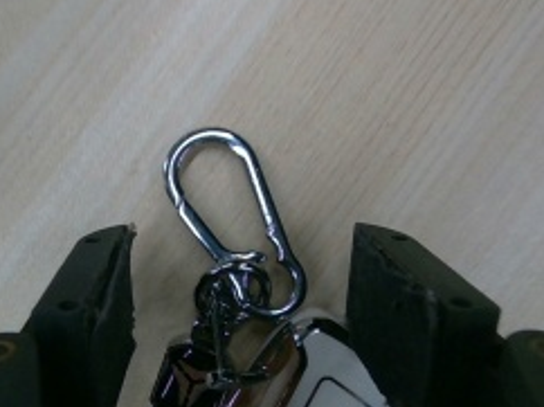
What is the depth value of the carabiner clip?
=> 4.5 inches
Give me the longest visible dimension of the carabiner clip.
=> 1.9 inches
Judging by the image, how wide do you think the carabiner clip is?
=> 0.7 inches
